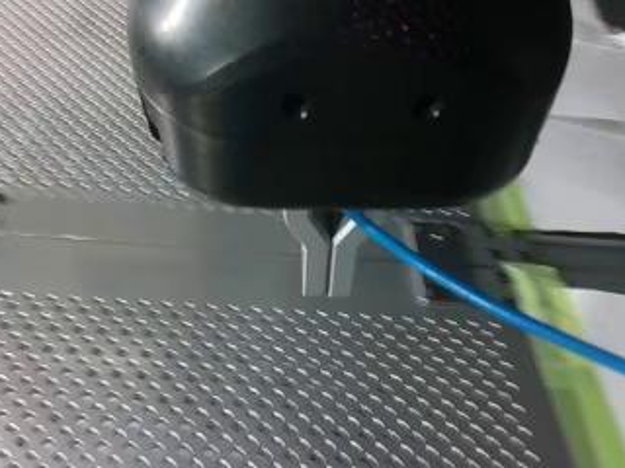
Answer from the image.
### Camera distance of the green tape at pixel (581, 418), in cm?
Roughly 50.1 cm.

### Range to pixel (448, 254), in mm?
Depth: 602 mm.

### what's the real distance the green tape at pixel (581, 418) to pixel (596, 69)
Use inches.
About 23.9 in, straight-line.

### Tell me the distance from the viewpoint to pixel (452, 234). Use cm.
Around 62.1 cm.

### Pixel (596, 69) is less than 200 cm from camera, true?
Yes.

